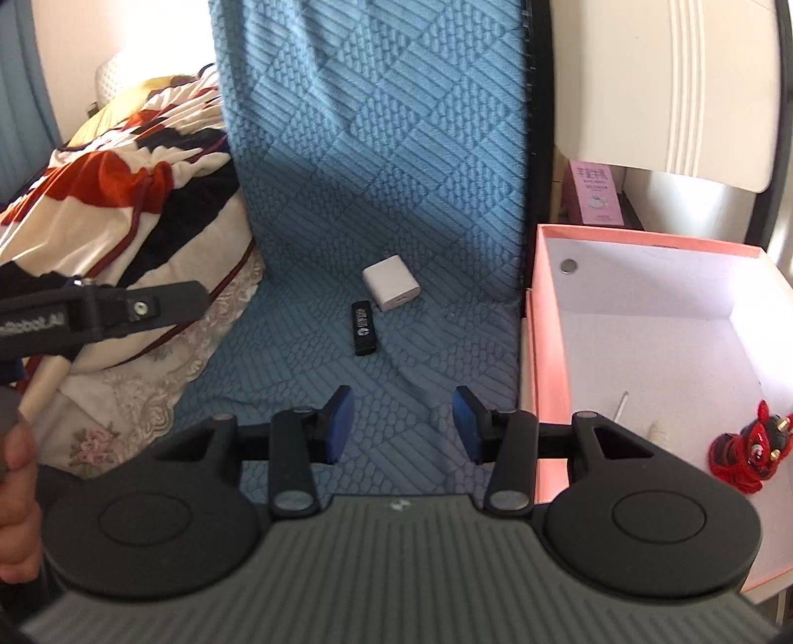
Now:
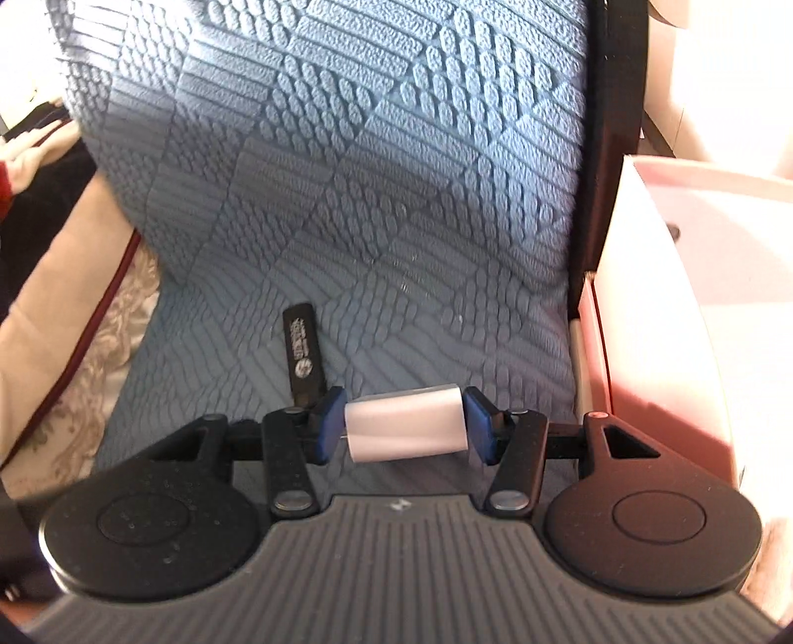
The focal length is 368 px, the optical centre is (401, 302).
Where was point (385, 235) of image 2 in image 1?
[419, 265]
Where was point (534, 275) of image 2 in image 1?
[500, 291]
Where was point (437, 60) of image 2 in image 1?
[459, 177]
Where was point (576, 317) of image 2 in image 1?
[523, 318]
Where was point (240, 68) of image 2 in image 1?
[361, 161]
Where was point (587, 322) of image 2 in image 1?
[526, 316]
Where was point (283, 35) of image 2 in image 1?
[388, 151]
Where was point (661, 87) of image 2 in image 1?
[642, 184]
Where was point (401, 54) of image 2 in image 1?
[443, 173]
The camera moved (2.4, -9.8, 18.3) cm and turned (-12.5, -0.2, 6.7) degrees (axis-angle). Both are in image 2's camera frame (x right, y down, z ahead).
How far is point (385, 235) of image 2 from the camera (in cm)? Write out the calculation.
In image 1: (419, 265)
Lens distortion: small
Corrected for the turn = (419, 265) rotated by (12.5, 0.2, -6.7) degrees = (412, 179)
Disparity in y = 179 − 235 = -56 px
Pixels from centre = 179 − 302 = -123 px
Depth = (focal length × move down − pixels from centre × move ahead) ÷ disparity = (368 × (-9.8) − (-123) × 18.3) ÷ (-56) = (-3606.4 − (-2250.9)) ÷ (-56) = -1355.5 ÷ (-56) = 24.2 cm
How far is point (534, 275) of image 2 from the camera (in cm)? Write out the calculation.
In image 1: (500, 291)
Lens distortion: small
Corrected for the turn = (500, 291) rotated by (12.5, 0.2, -6.7) degrees = (498, 197)
Disparity in y = 197 − 275 = -78 px
Pixels from centre = 197 − 302 = -105 px
Depth = (focal length × move down − pixels from centre × move ahead) ÷ disparity = (368 × (-9.8) − (-105) × 18.3) ÷ (-78) = (-3606.4 − (-1921.5)) ÷ (-78) = -1684.9 ÷ (-78) = 21.6 cm
